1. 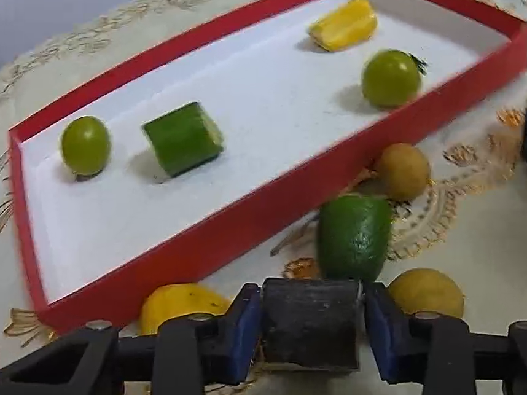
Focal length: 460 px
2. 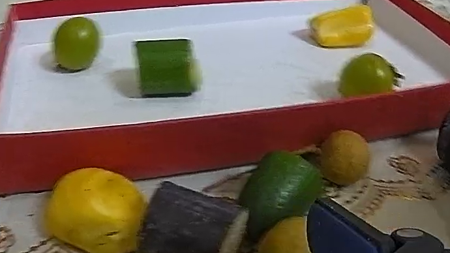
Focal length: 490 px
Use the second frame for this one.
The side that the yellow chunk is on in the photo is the left.
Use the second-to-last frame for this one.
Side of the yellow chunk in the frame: right.
